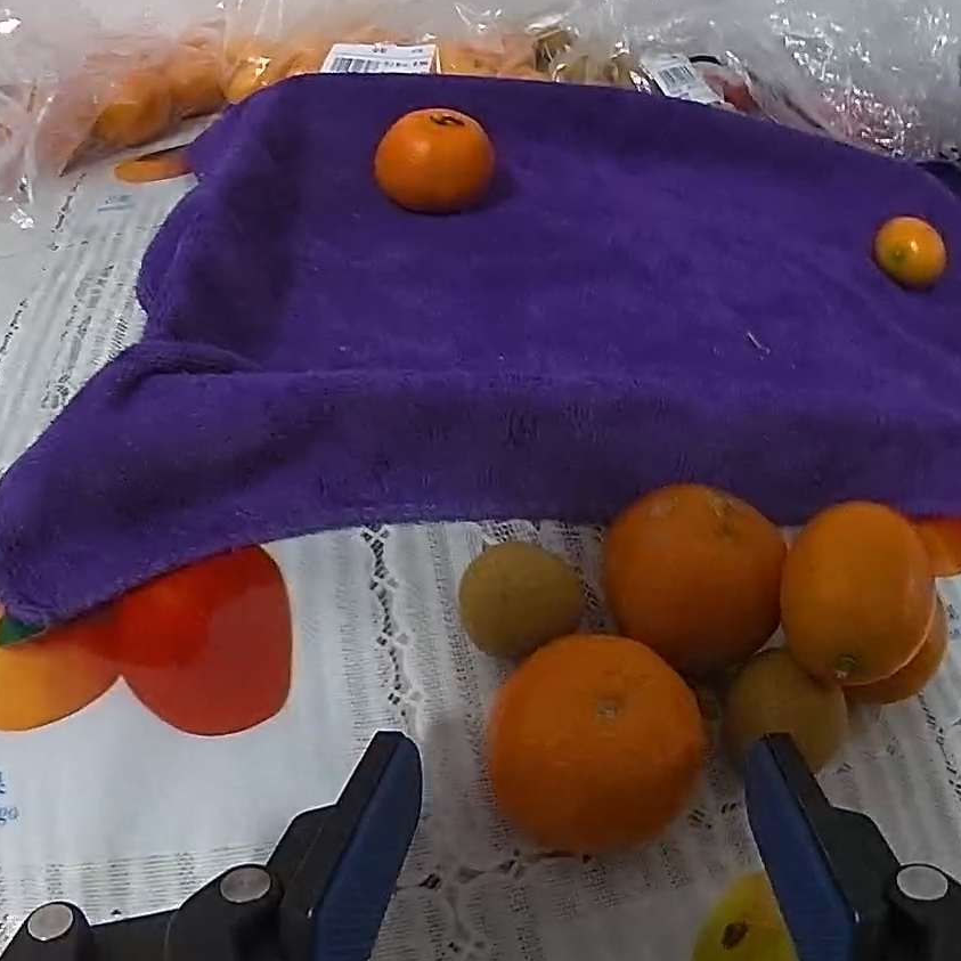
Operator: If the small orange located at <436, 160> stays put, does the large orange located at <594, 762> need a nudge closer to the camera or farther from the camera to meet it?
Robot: Farther.
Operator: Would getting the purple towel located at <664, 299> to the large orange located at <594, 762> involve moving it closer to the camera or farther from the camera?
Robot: Closer.
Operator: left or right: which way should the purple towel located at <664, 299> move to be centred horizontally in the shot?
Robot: Left.
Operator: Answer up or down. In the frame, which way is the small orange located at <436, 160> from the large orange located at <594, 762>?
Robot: Up.
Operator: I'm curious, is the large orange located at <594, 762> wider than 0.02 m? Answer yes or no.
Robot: Yes.
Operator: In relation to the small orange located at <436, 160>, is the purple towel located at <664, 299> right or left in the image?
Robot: Right.
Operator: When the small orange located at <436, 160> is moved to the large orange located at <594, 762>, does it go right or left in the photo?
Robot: Right.
